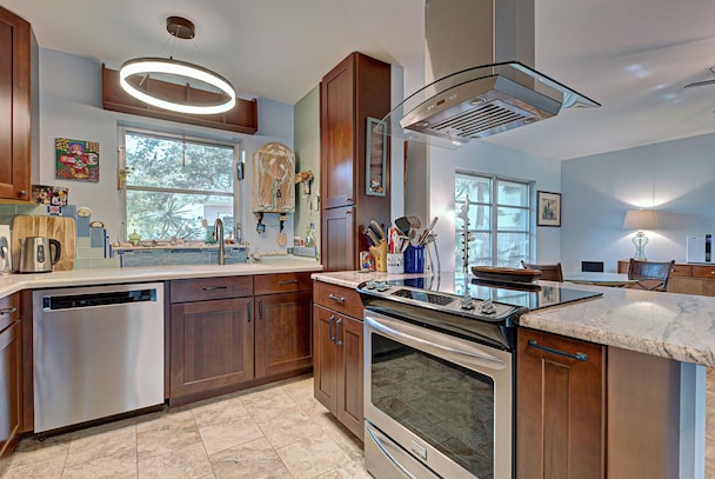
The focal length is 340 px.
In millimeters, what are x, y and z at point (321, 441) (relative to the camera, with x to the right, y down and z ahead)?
(-206, 1160, 1976)

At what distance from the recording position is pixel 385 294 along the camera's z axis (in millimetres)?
1554

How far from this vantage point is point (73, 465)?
1.75 meters

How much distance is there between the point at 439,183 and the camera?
326cm

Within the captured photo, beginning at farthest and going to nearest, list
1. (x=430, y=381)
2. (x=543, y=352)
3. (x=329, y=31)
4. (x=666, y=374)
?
1. (x=329, y=31)
2. (x=430, y=381)
3. (x=543, y=352)
4. (x=666, y=374)

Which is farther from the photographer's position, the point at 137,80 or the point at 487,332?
the point at 137,80

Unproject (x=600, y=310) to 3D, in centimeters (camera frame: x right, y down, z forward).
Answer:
(80, 23, 113)

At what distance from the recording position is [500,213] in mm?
5340

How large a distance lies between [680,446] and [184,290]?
2.46 metres

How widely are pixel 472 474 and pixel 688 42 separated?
3.20 meters

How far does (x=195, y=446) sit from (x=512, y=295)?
1864 millimetres

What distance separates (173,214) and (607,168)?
6180 millimetres

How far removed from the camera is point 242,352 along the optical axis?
8.33 ft

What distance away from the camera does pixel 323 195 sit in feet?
9.50

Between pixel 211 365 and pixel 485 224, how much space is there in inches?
164

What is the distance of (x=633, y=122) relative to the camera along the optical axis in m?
4.11

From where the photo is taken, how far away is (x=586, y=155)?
573 centimetres

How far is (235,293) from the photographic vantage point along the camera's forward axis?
2509 millimetres

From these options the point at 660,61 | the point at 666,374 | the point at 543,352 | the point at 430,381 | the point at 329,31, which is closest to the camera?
the point at 666,374

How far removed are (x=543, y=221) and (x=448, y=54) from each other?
16.5 ft

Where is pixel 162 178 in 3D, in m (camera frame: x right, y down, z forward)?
(-1.71, -0.54, 3.02)

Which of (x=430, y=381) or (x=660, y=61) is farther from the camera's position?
(x=660, y=61)

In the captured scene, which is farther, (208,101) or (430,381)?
(208,101)
